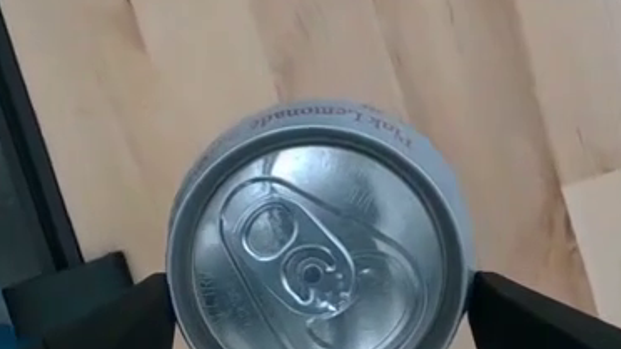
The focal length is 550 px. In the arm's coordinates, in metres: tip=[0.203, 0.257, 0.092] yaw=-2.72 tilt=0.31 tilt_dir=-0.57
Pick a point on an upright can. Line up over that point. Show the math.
Upright can: at (318, 268)
Where the gripper would land: (329, 293)
Error right in the picture ≈ -0.002 m
Error up in the picture ≈ 0.008 m
Picture right, in the arm's axes = (cos(yaw), sin(yaw)) = (cos(-2.72), sin(-2.72)) = (-0.912, -0.409)
Picture up, in the arm's axes = (-sin(yaw), cos(yaw)) = (0.409, -0.912)
Move = error right × picture right + error up × picture up = -0.002 × (-0.912, -0.409) + 0.008 × (0.409, -0.912) = (0.005, -0.006) m
Target = tip + move = (0.203, 0.257) + (0.005, -0.006) = (0.208, 0.251) m
Length of the move = √(0.005² + (-0.006)²) = 0.008 m
Lined up already (within 0.02 m)? 0.008 < 0.02, so yes
